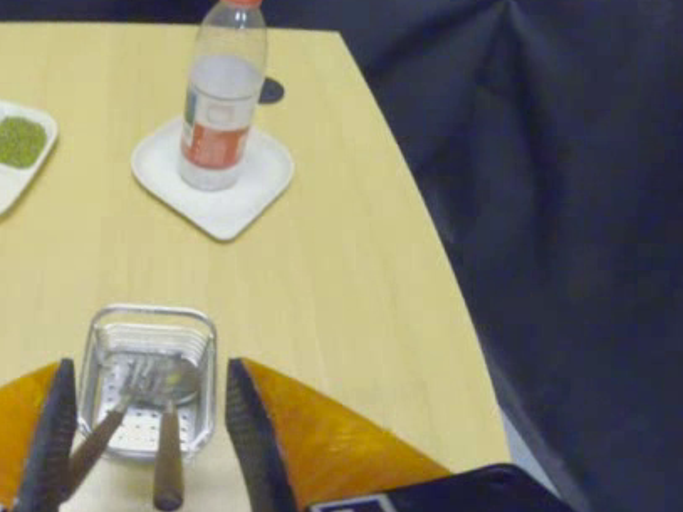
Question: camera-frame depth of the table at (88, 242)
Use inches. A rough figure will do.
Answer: 17 in.

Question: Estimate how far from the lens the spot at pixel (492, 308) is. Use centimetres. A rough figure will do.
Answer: Estimated at 113 cm.

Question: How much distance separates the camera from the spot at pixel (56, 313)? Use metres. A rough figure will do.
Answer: It's about 0.38 m away.

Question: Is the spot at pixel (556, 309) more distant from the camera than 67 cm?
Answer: Yes

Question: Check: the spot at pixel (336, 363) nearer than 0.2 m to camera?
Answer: No

